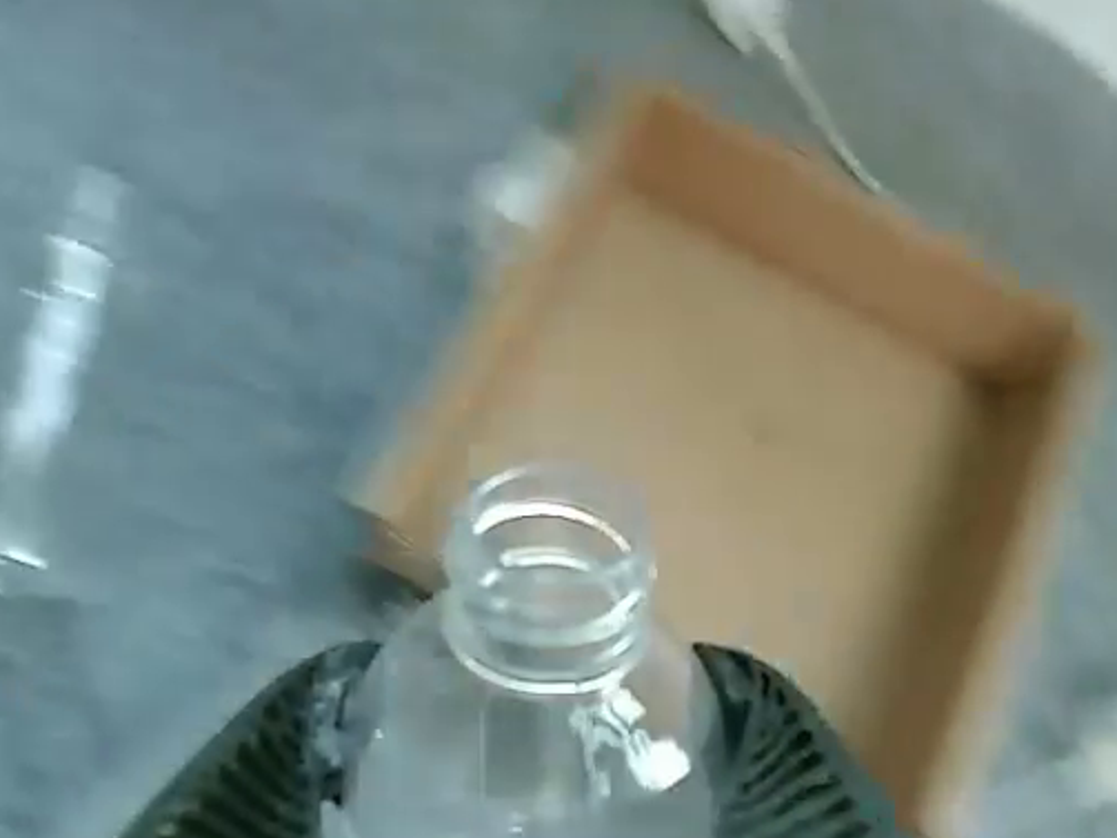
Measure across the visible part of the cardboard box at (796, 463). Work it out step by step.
Physical size ≈ 16.3 cm
Opposite edges: (482, 303), (1030, 583)
Size in the image = √((1030 - 482)² + (583 - 303)²) = 615 px
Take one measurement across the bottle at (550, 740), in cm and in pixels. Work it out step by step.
Physical size ≈ 3.8 cm
Opposite edges: (363, 740), (720, 740)
Size in the image = 720 - 363 = 357 px
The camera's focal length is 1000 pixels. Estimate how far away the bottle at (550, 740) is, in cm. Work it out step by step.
Depth = focal length · physical size / size in the image = 1000 · 3.8 / 357 = 10.6 cm
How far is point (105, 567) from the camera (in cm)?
27.0
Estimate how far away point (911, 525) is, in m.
0.300
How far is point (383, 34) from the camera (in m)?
0.329
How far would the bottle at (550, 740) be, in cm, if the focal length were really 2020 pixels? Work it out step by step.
Depth = focal length · physical size / size in the image = 2020 · 3.8 / 357 = 21.5 cm
